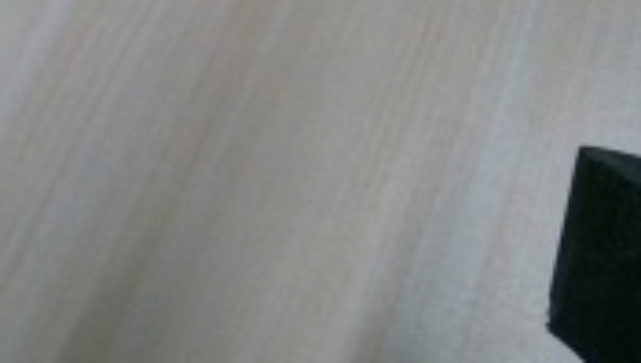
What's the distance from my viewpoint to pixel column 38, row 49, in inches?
Pixel column 38, row 49 sits about 5.8 in away.
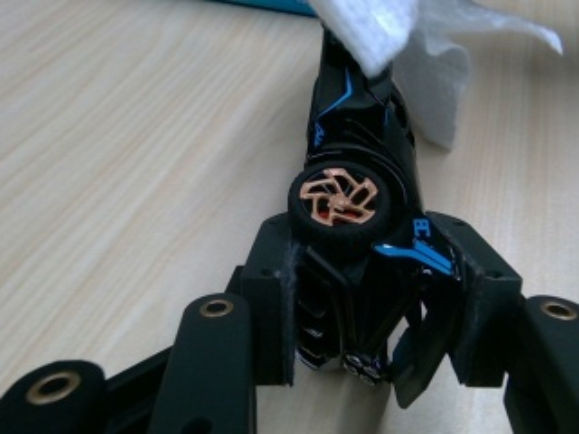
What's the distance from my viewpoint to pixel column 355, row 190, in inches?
Pixel column 355, row 190 sits about 3.4 in away.
